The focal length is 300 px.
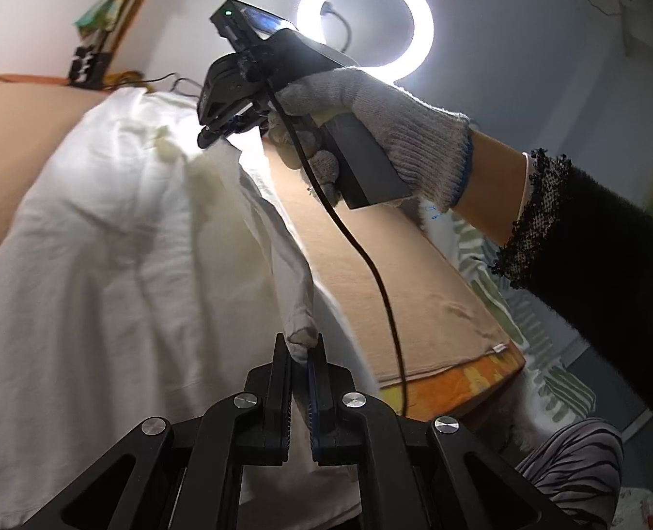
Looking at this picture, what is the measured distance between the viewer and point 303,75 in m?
0.167

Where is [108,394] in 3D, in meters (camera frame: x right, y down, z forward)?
(-0.090, 0.055, 0.092)

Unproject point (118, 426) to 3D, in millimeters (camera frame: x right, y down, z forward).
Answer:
(-82, 66, 85)

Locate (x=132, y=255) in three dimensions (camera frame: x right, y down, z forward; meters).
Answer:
(-0.118, -0.006, 0.153)

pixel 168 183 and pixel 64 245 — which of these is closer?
pixel 64 245

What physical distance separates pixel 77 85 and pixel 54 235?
1.511 ft

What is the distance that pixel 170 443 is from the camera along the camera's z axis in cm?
5.8

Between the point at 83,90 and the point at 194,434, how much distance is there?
22.18 inches

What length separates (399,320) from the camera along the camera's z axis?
0.999ft

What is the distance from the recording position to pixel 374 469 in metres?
0.052

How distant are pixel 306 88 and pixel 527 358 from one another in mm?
719

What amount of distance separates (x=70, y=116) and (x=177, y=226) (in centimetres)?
26.8

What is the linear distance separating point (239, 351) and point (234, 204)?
0.556ft

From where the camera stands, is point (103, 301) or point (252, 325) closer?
point (103, 301)

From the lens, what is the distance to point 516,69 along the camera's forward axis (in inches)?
28.77

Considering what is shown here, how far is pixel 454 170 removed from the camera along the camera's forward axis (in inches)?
6.61

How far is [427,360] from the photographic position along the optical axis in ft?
0.898

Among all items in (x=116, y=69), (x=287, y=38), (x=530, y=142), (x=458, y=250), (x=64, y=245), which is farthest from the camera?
(x=530, y=142)

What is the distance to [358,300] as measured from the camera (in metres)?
0.278

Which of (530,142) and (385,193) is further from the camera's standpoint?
(530,142)

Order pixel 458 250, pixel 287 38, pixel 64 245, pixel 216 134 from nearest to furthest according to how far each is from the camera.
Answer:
pixel 64 245, pixel 287 38, pixel 216 134, pixel 458 250

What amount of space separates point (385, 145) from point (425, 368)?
0.654ft

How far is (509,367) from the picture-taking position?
1.403 ft
